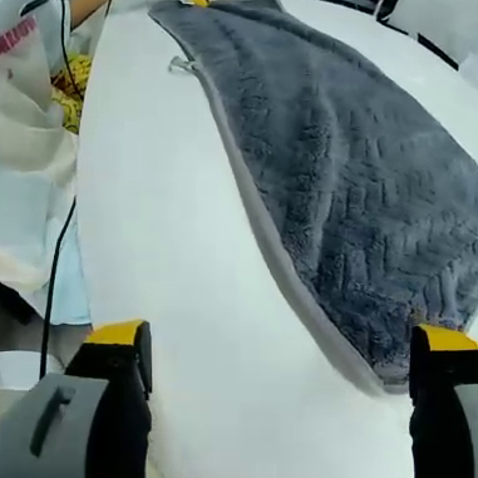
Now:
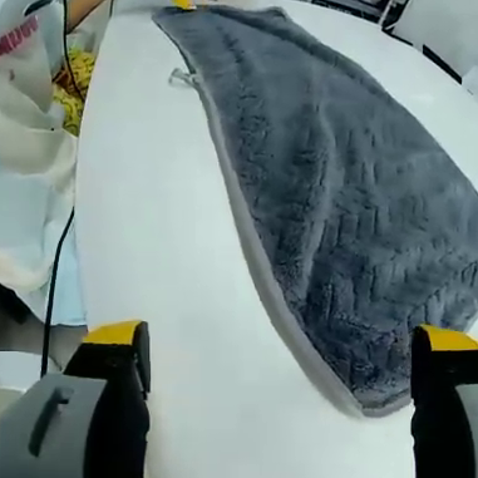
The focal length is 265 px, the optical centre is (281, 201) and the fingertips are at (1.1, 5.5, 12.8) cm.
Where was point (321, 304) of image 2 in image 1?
[334, 275]
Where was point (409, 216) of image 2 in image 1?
[416, 189]
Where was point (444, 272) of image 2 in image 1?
[455, 245]
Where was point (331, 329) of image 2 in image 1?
[346, 300]
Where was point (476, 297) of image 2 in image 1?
out of view
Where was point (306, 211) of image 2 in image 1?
[313, 181]
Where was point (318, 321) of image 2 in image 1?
[331, 292]
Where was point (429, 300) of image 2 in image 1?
[443, 271]
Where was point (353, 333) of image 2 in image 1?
[368, 304]
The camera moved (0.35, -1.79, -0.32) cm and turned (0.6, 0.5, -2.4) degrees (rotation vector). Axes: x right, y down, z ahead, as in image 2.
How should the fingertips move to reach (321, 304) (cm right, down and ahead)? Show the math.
Match in image 1: (334, 275)
Lens distortion: too large to triangulate
Estimated depth: about 15.8 cm
Right of the camera: about 2.5 cm
Down from the camera: about 6.6 cm
From the fingertips = (right, down, depth) - fingertips = (2.5, 6.6, 15.8) - (1.1, 5.5, 12.8) = (1.4, 1.1, 3.0) cm
Between the fingers? no
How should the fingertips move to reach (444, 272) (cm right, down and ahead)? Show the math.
Match in image 1: (455, 245)
Lens distortion: too large to triangulate
Estimated depth: about 20.1 cm
Right of the camera: about 14.8 cm
Down from the camera: about 6.5 cm
From the fingertips = (right, down, depth) - fingertips = (14.8, 6.5, 20.1) - (1.1, 5.5, 12.8) = (13.7, 1.0, 7.3) cm
Between the fingers? no
